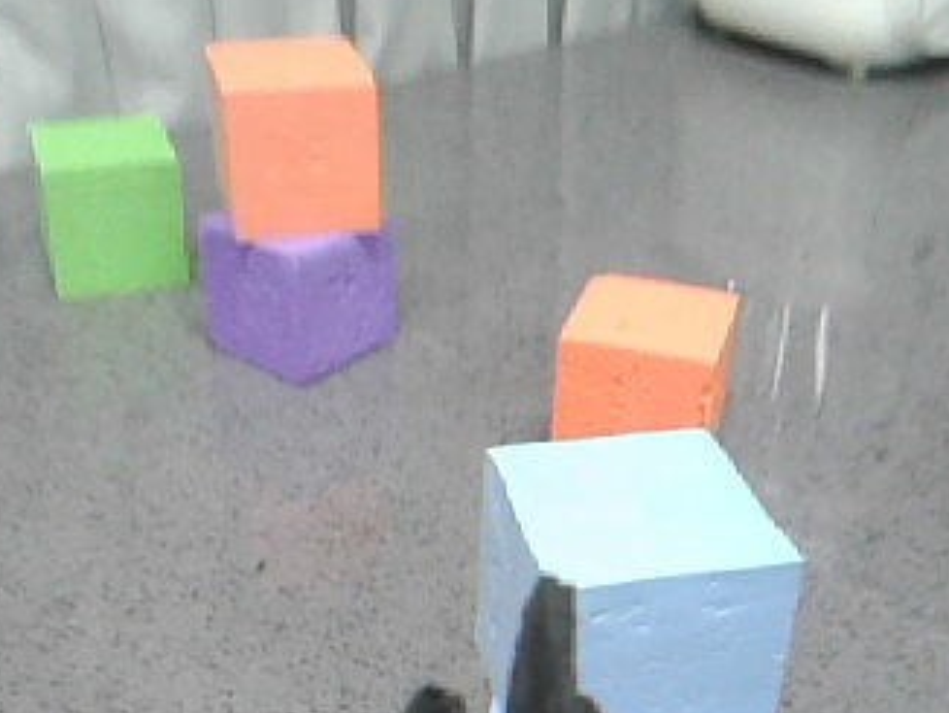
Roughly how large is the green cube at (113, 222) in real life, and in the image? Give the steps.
True span ≈ 8.0 cm
Edge pixels: (101, 121), (122, 291)
Span in the image = √((122 − 101)² + (291 − 121)²) = 171 px
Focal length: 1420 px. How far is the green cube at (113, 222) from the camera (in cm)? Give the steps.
Depth = focal length × true span ÷ span in the image = 1420 × 8.0 ÷ 171 = 66.4 cm
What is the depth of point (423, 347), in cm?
64.2
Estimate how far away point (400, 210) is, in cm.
77.4
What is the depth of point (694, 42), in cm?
106.7
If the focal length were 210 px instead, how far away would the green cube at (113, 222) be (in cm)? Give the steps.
Depth = focal length × true span ÷ span in the image = 210 × 8.0 ÷ 171 = 9.8 cm
